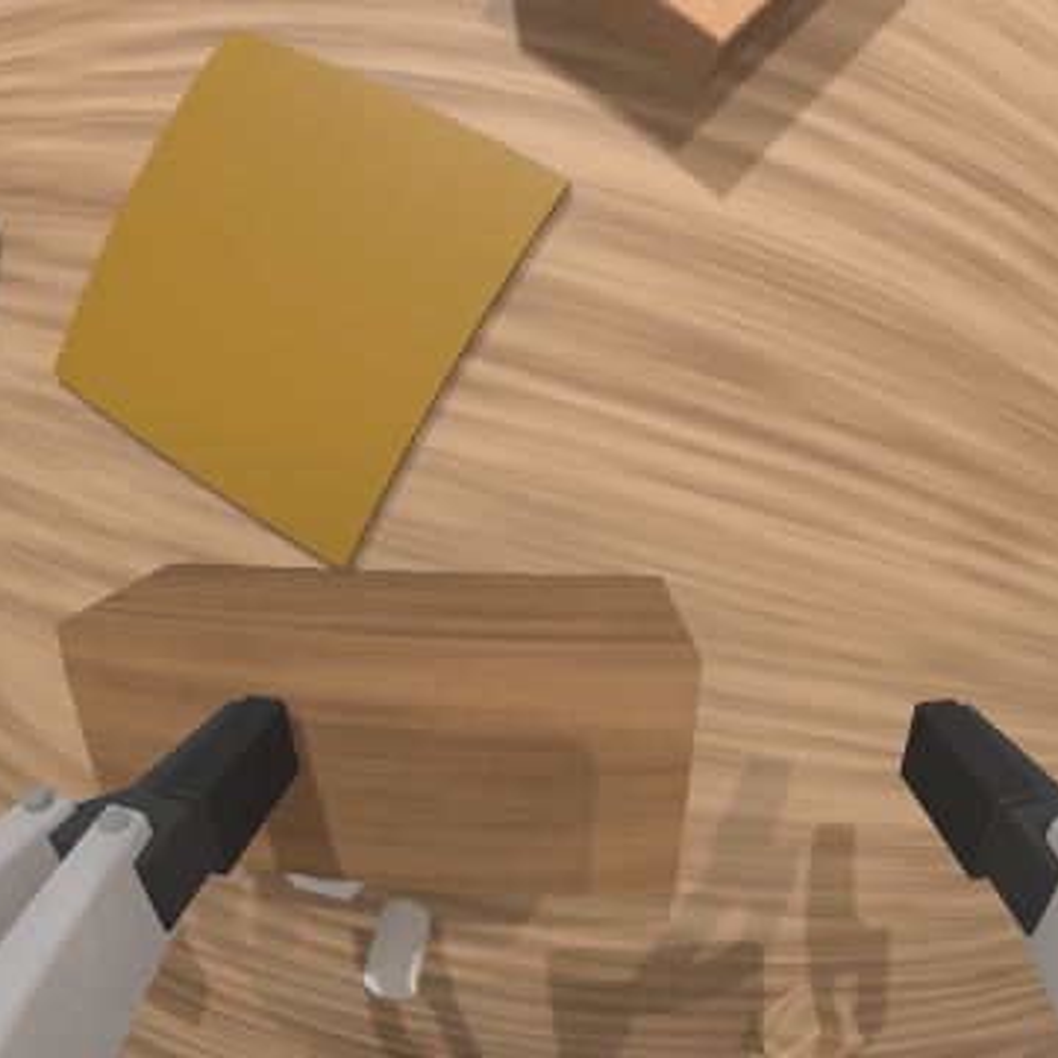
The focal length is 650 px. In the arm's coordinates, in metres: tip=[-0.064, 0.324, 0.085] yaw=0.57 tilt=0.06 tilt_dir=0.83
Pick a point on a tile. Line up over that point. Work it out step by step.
Tile: pixel (298, 283)
Going straight down, the gripper lands at: (597, 734)
Gap right in the image ~ -0.061 m
Gap up in the image ~ 0.077 m
Image right, in the arm's axes = (cos(yaw), sin(yaw)) = (cos(0.57), sin(0.57)) = (0.842, 0.540)
Image up, in the arm's axes = (-sin(yaw), cos(yaw)) = (-0.540, 0.842)
Move = gap right * image right + gap up * image up = -0.061 * (0.842, 0.540) + 0.077 * (-0.540, 0.842) = (-0.093, 0.032) m
New position = tip + move = (-0.064, 0.324) + (-0.093, 0.032) = (-0.157, 0.356) m
Distance to move = sqrt((-0.093)**2 + 0.032**2) = 0.098 m
Lined up before the move (within 0.02 m)? 0.098 >= 0.02, so no
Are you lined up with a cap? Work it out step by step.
Cap: pixel (398, 950)
Going straight down, the gripper lands at: (597, 734)
Gap right in the image ~ -0.051 m
Gap up in the image ~ -0.085 m
Image right, in the arm's axes = (cos(yaw), sin(yaw)) = (cos(0.57), sin(0.57)) = (0.842, 0.540)
Image up, in the arm's axes = (-sin(yaw), cos(yaw)) = (-0.540, 0.842)
Move = gap right * image right + gap up * image up = -0.051 * (0.842, 0.540) + (-0.085) * (-0.540, 0.842) = (0.003, -0.099) m
New position = tip + move = (-0.064, 0.324) + (0.003, -0.099) = (-0.061, 0.225) m
Distance to move = sqrt(0.003**2 + (-0.099)**2) = 0.099 m
Lined up (within 0.02 m)? 0.099 >= 0.02, so no
